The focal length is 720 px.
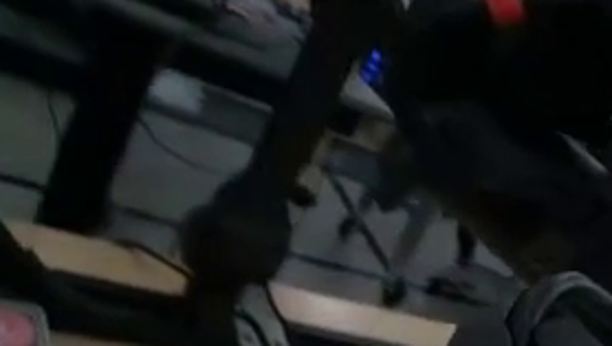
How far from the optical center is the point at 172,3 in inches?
42.35

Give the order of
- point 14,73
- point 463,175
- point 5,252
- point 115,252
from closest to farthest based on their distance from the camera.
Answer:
point 463,175 → point 5,252 → point 115,252 → point 14,73

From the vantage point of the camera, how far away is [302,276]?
298.8 centimetres

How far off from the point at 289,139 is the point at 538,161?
0.379 meters

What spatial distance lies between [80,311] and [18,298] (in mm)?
49

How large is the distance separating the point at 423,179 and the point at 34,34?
84.9cm

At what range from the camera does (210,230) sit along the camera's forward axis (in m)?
0.672

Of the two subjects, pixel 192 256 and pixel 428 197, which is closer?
pixel 428 197

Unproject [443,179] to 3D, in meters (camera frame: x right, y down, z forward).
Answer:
(0.055, 0.003, 0.280)

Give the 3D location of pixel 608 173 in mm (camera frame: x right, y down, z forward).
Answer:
(115, 0, 256)

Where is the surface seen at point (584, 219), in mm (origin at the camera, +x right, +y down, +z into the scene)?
(104, 17, 253)

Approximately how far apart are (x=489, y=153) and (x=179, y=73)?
81.9 centimetres

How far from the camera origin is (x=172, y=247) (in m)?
0.867

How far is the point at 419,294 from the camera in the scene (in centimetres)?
315.0

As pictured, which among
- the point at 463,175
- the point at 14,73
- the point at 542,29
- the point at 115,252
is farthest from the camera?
the point at 14,73

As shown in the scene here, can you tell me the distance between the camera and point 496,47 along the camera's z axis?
0.864 ft

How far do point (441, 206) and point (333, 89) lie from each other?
0.328 m

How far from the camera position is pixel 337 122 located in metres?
0.617

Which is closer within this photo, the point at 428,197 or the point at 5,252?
the point at 428,197

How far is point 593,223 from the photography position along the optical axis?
0.821 ft

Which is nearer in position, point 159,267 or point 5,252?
point 5,252

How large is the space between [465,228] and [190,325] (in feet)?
1.580

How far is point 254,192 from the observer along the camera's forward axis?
0.654 m
